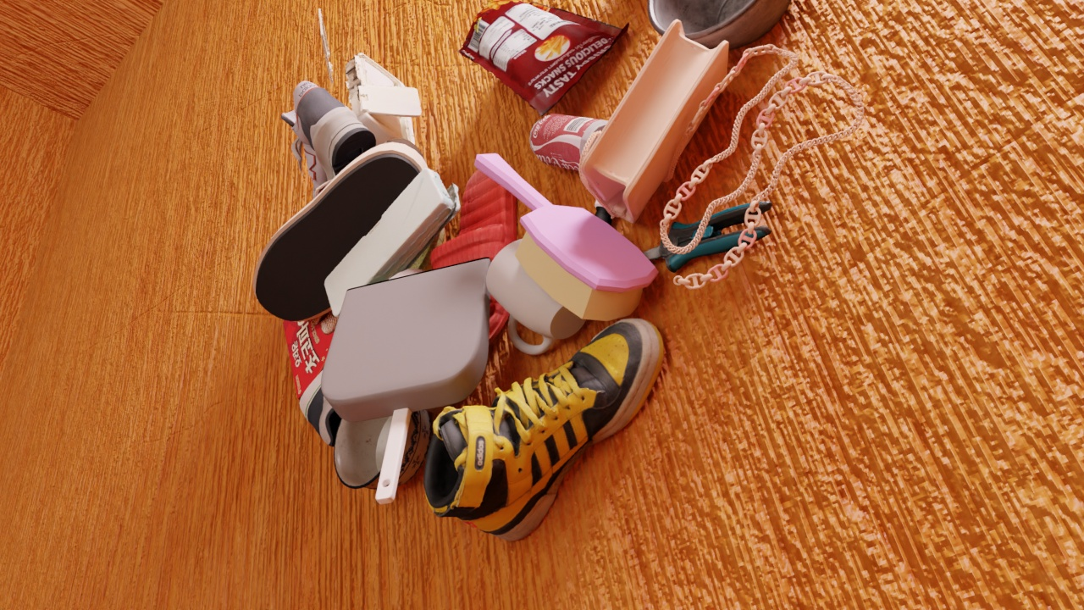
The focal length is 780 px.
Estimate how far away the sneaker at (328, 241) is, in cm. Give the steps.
Opposite edges: (392, 142), (274, 315)
Physical span parallel to the image plane ~ 26.3 cm
Span in pixels = sqrt((392 - 274)**2 + (315 - 142)**2) = 209 px
Distance = focal length * physical span / span in pixels = 780 * 26.3 / 209 = 98.2 cm
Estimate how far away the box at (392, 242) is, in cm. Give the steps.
Opposite edges: (444, 185), (331, 313)
Physical span parallel to the image plane ~ 19.5 cm
Span in pixels = sqrt((444 - 331)**2 + (313 - 185)**2) = 171 px
Distance = focal length * physical span / span in pixels = 780 * 19.5 / 171 = 88.9 cm
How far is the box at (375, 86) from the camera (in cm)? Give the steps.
Opposite edges: (319, 8), (414, 146)
Physical span parallel to the image plane ~ 22.5 cm
Span in pixels = sqrt((414 - 319)**2 + (146 - 8)**2) = 168 px
Distance = focal length * physical span / span in pixels = 780 * 22.5 / 168 = 104.5 cm
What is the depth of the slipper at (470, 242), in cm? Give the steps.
Opposite edges: (504, 188), (489, 339)
Physical span parallel to the image plane ~ 16.5 cm
Span in pixels = sqrt((504 - 489)**2 + (339 - 188)**2) = 152 px
Distance = focal length * physical span / span in pixels = 780 * 16.5 / 152 = 84.7 cm
